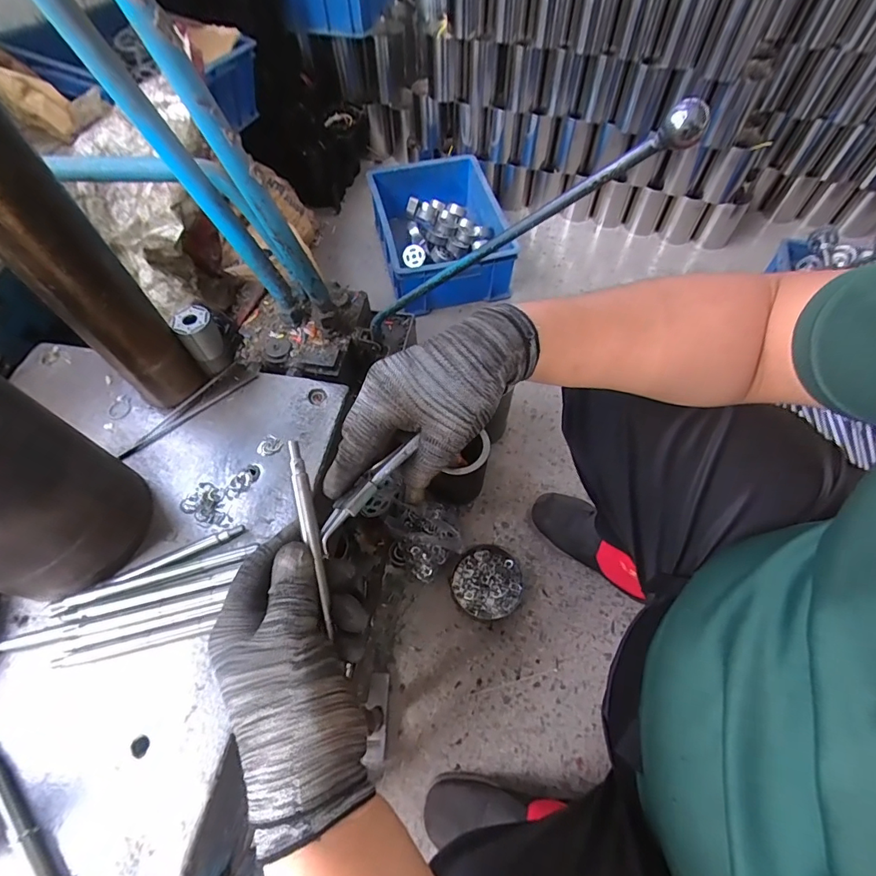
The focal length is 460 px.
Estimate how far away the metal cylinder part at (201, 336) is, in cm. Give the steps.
Opposite edges: (183, 309), (225, 368)
Real size parallel to the image plane: about 7.7 cm
Apparent size = sqrt((225 - 183)^2 + (368 - 309)^2) = 72 px
Depth = focal length * real size / apparent size = 460 * 7.7 / 72 = 49.2 cm
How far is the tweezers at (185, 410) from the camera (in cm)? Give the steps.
Opposite edges: (118, 457), (254, 366)
Real size parallel to the image plane: about 17.3 cm
Apparent size = sqrt((254 - 118)^2 + (457 - 366)^2) = 164 px
Depth = focal length * real size / apparent size = 460 * 17.3 / 164 = 48.5 cm
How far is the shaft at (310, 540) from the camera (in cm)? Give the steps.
Opposite edges: (291, 440), (331, 639)
Real size parallel to the image plane: about 13.2 cm
Apparent size = sqrt((331 - 291)^2 + (639 - 440)^2) = 203 px
Depth = focal length * real size / apparent size = 460 * 13.2 / 203 = 29.9 cm
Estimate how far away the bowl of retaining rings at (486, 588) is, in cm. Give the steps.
Opposite edges: (486, 544), (486, 622)
Real size parallel to the image plane: about 13.7 cm
Apparent size = 622 - 544 = 78 px
Depth = focal length * real size / apparent size = 460 * 13.7 / 78 = 80.8 cm
